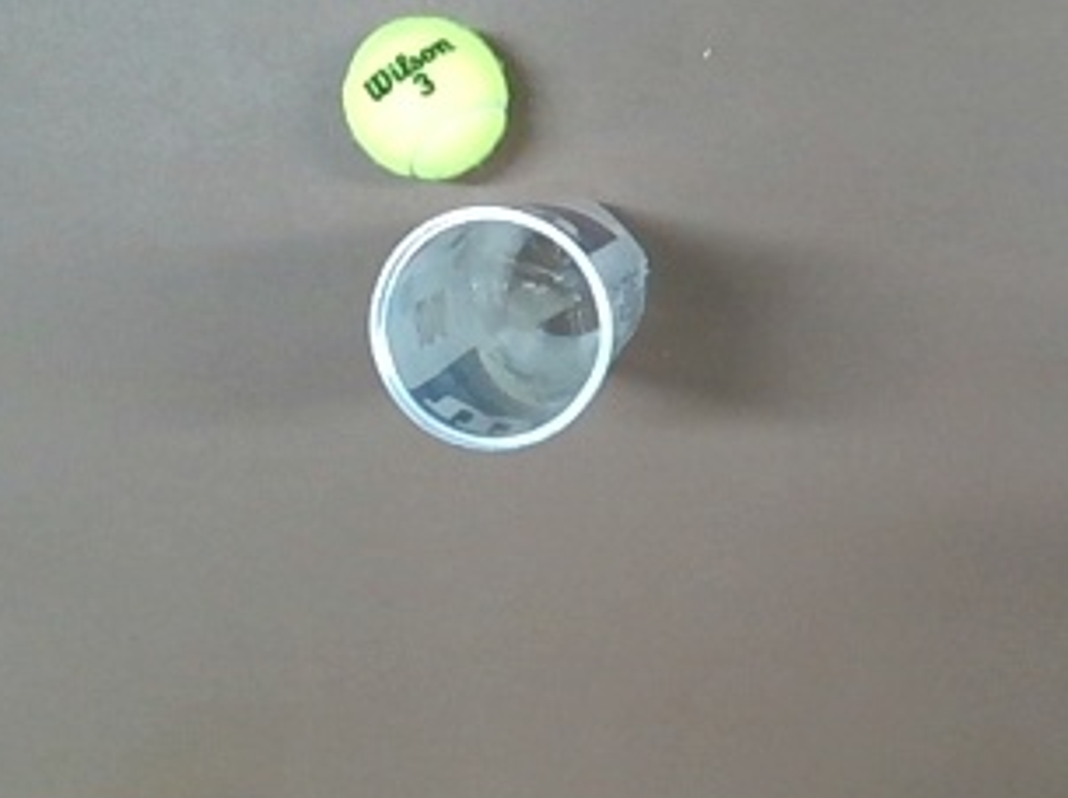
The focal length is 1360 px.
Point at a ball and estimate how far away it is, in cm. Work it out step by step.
Pixel: (428, 89)
Endpoints: (344, 98), (505, 98)
Apparent span = 505 − 344 = 161 px
True span ≈ 6.6 cm
Distance = focal length × true span ÷ apparent span = 1360 × 6.6 ÷ 161 = 55.8 cm
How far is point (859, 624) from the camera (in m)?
0.66
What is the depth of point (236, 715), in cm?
67.1
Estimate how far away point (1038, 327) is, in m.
0.63
